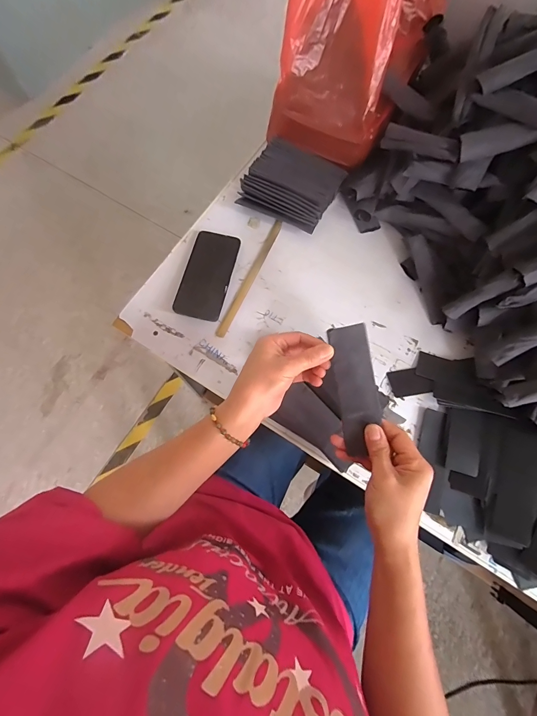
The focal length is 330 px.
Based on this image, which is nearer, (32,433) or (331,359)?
(331,359)

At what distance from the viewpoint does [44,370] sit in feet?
4.388

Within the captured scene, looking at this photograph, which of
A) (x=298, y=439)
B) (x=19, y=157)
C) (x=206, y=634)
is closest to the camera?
(x=206, y=634)

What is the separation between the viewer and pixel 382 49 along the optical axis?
0.479 meters

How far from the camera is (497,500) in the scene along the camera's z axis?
479 millimetres

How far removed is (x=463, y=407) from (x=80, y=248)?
160.2 centimetres

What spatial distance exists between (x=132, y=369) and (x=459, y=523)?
1201mm

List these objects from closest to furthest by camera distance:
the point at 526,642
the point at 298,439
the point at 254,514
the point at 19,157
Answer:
the point at 254,514 < the point at 298,439 < the point at 526,642 < the point at 19,157

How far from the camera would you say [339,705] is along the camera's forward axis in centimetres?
24.3

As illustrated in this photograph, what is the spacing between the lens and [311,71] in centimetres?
53.2

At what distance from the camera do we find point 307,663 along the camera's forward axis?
25.6cm

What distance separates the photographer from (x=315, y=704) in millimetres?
231

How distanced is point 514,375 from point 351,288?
28.0cm

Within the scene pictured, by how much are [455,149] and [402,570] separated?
558 millimetres

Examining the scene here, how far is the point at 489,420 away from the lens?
1.687 ft

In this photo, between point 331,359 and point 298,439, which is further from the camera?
point 298,439

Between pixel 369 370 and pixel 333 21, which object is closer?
pixel 369 370

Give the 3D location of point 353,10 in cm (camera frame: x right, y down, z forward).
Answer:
(12.3, -50.2, 48.3)

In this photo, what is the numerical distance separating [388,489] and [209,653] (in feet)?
0.697

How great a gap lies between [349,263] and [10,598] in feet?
1.952

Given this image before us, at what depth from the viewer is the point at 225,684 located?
0.211 metres

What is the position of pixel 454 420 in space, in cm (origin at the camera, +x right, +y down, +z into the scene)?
(28.9, 9.8, 52.0)

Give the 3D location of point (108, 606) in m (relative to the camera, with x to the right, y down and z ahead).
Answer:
(-0.106, 0.164, 0.221)
